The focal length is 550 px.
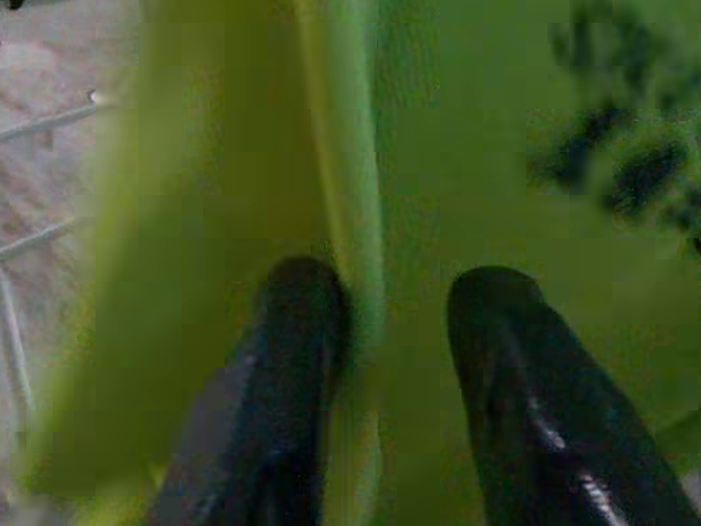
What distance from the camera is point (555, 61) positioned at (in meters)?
0.119

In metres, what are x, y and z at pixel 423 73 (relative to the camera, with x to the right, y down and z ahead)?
(0.013, -0.033, 0.093)

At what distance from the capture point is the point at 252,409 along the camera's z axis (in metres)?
0.061

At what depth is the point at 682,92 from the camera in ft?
0.462

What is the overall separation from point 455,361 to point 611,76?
89 millimetres

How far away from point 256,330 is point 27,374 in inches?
34.26

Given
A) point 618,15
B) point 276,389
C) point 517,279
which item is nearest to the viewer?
point 276,389

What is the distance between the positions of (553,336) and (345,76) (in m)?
0.045

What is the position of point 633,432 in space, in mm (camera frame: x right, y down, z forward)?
(32, 19, 60)

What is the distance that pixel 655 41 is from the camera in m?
0.129

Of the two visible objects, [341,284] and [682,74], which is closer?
[341,284]

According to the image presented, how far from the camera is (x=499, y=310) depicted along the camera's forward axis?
79 mm

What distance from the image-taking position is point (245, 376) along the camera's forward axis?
0.066m

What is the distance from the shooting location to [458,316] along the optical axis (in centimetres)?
8.5

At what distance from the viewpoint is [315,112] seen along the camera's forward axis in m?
0.079

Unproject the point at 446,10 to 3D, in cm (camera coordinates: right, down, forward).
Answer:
(1.6, -4.3, 9.1)

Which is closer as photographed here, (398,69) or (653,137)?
(398,69)

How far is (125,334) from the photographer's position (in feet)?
0.332

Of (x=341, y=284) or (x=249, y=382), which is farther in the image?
(x=341, y=284)

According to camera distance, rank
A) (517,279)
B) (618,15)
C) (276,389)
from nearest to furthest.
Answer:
1. (276,389)
2. (517,279)
3. (618,15)

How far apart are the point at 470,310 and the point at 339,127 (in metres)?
0.034

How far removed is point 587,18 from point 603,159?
0.040 metres

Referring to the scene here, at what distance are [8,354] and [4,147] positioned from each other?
520 mm
